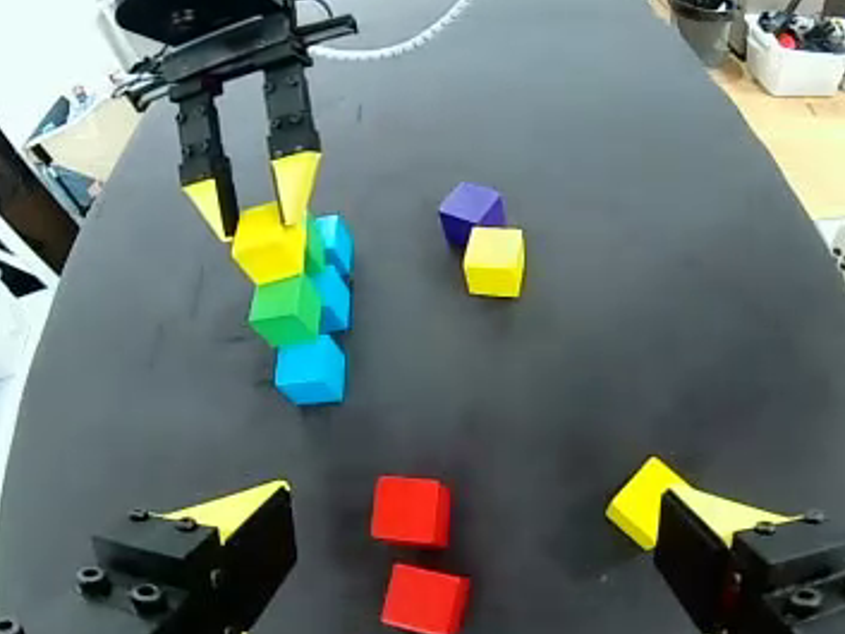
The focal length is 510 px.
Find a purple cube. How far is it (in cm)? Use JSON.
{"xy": [475, 206], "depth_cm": 31.2}
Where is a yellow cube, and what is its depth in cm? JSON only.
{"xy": [494, 250], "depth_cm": 29.2}
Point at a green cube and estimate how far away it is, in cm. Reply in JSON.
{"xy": [288, 307], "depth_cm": 25.2}
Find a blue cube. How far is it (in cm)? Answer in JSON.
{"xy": [309, 369], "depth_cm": 26.6}
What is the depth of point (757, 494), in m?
0.220
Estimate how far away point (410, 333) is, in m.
0.305
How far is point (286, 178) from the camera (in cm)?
23.7
